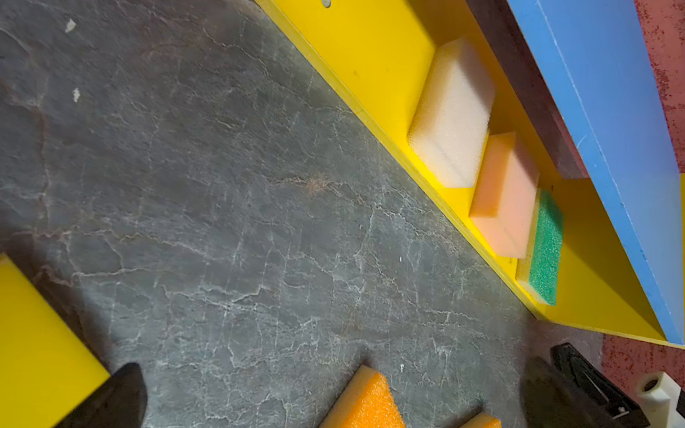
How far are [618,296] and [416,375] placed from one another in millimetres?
289

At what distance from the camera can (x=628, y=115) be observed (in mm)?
283

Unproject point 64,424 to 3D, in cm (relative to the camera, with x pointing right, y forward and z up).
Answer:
(-5.3, 7.7, -3.7)

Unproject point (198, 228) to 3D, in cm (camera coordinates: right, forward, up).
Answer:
(-7.8, 20.4, -0.6)

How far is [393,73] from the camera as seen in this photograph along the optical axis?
0.978 feet

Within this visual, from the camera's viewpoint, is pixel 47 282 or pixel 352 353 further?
pixel 352 353

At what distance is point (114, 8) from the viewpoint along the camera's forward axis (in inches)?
6.71

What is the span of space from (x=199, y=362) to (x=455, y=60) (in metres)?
0.28

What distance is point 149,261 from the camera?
0.19 meters

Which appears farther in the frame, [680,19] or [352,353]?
[680,19]

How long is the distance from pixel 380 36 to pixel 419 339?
240 millimetres

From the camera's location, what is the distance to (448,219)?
37.7 centimetres

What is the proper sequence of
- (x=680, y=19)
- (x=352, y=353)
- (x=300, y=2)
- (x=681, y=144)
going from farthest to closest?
(x=681, y=144) → (x=680, y=19) → (x=352, y=353) → (x=300, y=2)

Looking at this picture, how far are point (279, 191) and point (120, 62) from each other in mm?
109

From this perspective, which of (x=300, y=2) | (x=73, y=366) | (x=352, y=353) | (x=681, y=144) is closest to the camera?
(x=73, y=366)

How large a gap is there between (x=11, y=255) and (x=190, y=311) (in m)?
0.08

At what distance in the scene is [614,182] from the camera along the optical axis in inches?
9.67

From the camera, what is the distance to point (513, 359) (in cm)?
47.3

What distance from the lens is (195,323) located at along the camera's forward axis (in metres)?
0.20

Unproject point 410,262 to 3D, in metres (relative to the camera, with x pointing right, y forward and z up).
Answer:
(0.058, 0.334, -0.037)

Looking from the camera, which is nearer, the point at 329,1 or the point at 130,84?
the point at 130,84

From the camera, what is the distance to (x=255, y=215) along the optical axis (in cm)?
22.8

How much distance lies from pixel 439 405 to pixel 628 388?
0.59 m
